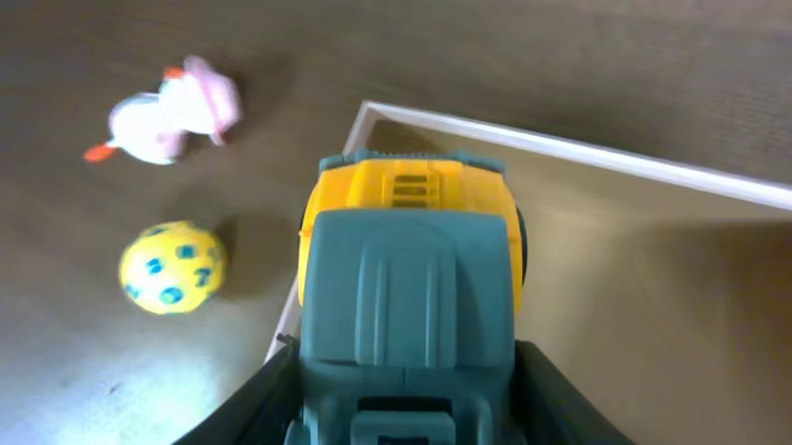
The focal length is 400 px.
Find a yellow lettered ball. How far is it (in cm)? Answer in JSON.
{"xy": [171, 272], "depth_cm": 26.4}
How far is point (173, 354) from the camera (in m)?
0.311
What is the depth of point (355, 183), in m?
0.104
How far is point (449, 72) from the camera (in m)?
0.291
